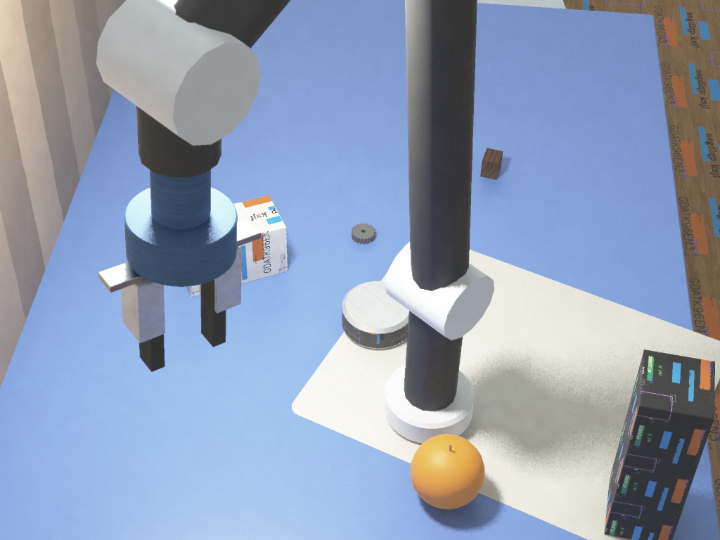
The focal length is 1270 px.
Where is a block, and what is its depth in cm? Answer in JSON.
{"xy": [491, 164], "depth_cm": 170.0}
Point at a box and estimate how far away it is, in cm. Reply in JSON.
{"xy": [660, 446], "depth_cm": 120.4}
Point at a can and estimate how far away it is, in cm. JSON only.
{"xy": [374, 316], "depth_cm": 148.5}
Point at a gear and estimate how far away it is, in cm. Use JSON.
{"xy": [363, 233], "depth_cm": 162.3}
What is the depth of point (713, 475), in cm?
232.2
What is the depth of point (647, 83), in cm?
187.9
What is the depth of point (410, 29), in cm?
103.1
